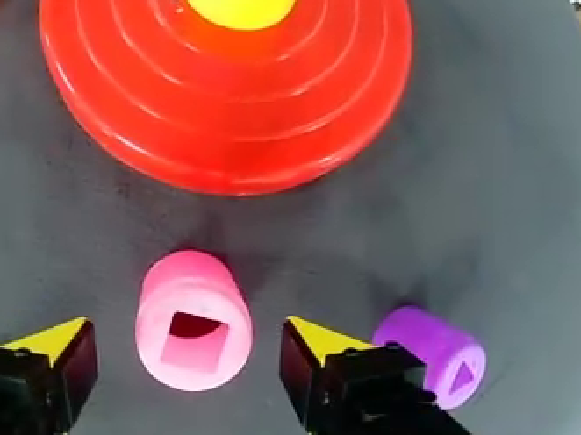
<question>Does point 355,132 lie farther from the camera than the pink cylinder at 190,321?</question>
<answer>yes</answer>
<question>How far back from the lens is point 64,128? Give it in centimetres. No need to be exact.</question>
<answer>Around 13 centimetres.</answer>
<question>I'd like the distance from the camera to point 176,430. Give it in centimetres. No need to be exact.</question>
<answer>It's 15 centimetres away.</answer>
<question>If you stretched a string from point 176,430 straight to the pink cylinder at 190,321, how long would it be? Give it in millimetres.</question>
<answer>Best guess: 90 millimetres.</answer>
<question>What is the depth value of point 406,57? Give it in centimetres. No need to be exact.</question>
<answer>The camera is 15 centimetres from point 406,57.</answer>
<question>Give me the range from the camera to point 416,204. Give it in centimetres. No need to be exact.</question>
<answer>The depth is 18 centimetres.</answer>
